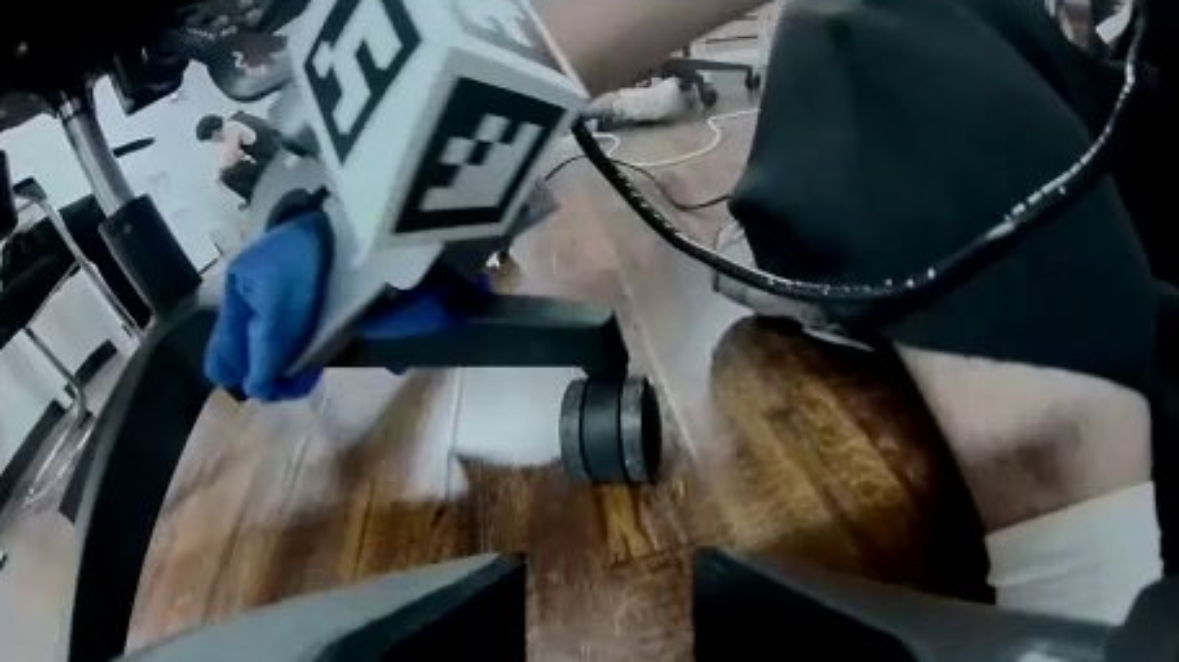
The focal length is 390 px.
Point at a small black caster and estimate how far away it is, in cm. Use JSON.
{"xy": [614, 427], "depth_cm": 19.1}
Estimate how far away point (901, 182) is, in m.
0.14
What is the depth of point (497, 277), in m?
0.46
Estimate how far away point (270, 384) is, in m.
0.15
